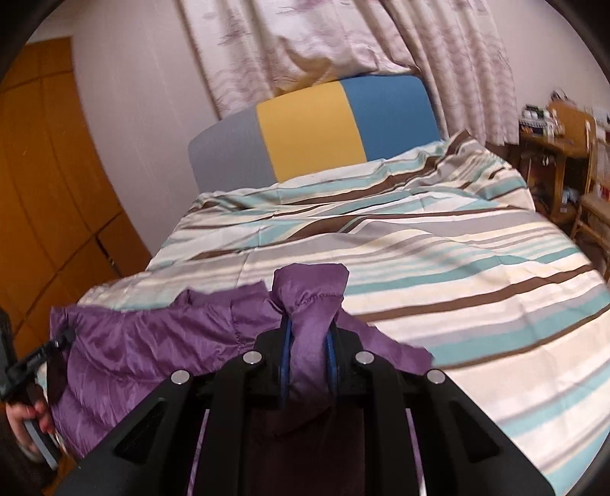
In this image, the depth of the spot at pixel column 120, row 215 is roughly 138.1 cm.
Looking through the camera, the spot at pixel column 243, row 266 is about 45.9 cm away.
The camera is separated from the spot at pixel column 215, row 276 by 46.2 cm.
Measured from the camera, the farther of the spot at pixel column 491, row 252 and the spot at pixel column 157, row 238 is the spot at pixel column 157, row 238.
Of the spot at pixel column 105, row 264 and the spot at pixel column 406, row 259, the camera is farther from the spot at pixel column 105, row 264.
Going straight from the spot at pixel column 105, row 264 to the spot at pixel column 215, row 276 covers 139.3 cm.
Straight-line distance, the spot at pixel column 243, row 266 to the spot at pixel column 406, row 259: 30.4 cm.
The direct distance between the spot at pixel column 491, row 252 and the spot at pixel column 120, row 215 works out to 205.9 cm.
